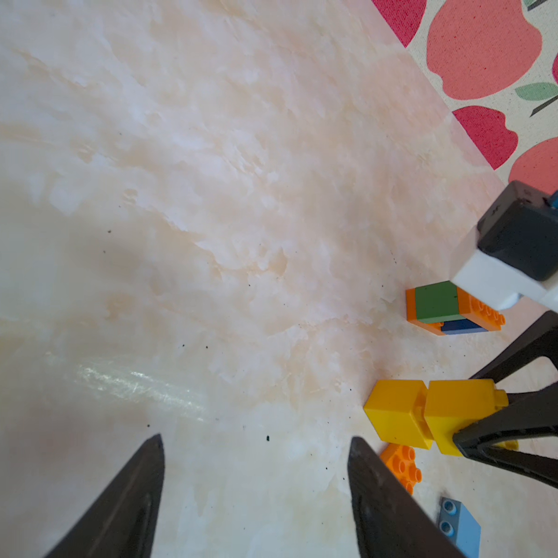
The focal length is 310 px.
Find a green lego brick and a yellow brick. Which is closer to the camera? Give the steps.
Green lego brick: pixel (434, 297), depth ≈ 29.7 cm
Yellow brick: pixel (394, 408), depth ≈ 22.5 cm
Comparison: 22.5 < 29.7
Closer to the camera: yellow brick
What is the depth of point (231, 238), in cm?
20.6
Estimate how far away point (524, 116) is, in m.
0.57
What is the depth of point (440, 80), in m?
0.55
